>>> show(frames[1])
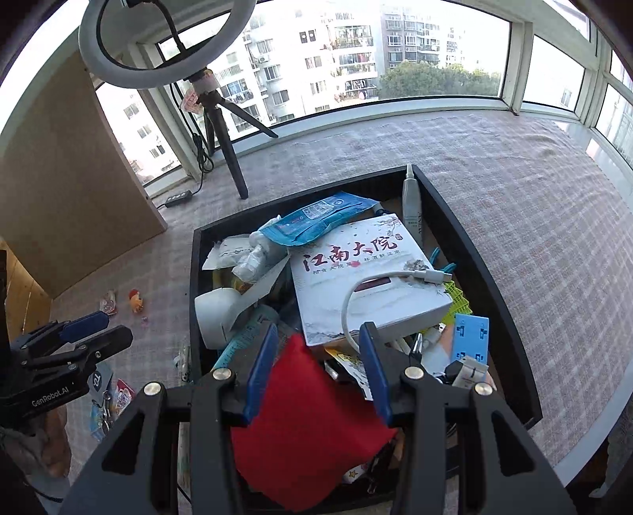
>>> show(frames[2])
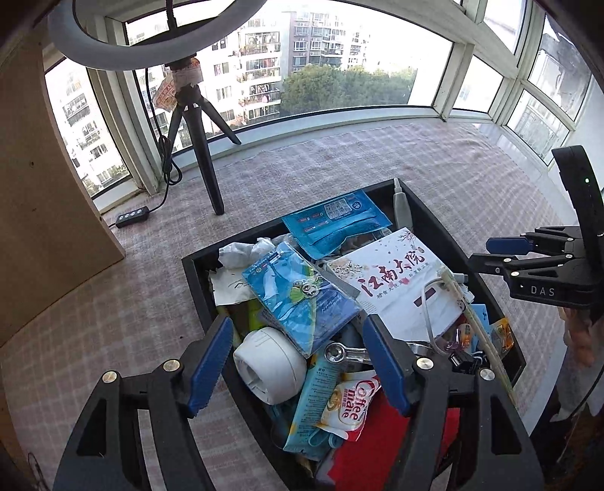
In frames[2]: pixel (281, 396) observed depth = 0.15m
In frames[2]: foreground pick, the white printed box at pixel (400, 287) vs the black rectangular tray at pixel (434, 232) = the white printed box
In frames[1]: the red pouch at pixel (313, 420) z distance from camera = 0.13m
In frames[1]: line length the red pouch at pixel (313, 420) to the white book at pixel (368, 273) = 0.12m
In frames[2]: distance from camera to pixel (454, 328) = 0.18m
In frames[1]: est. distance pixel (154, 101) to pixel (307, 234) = 0.37m
